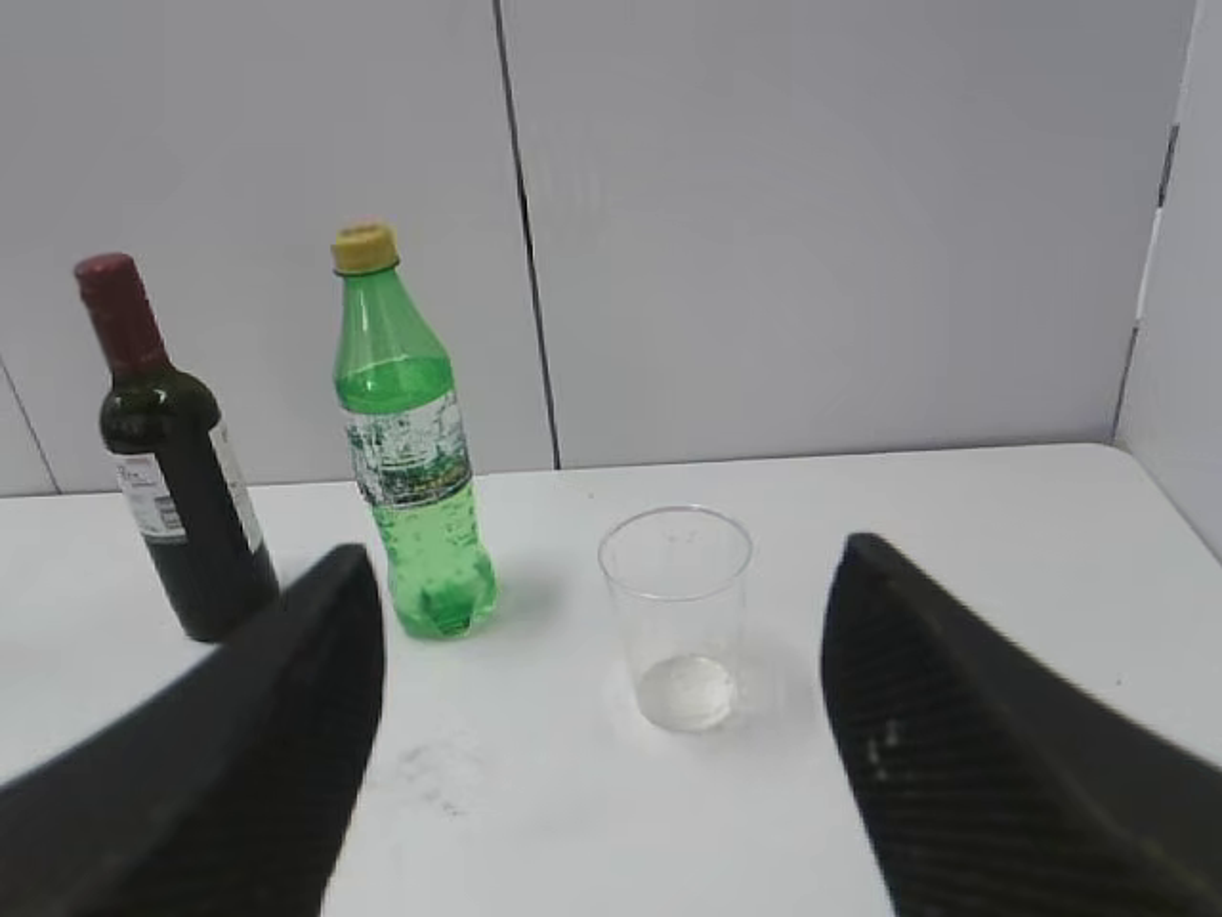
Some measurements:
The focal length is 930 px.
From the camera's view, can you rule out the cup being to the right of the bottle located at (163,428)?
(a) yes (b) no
b
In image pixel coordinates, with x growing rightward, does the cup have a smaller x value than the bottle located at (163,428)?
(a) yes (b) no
b
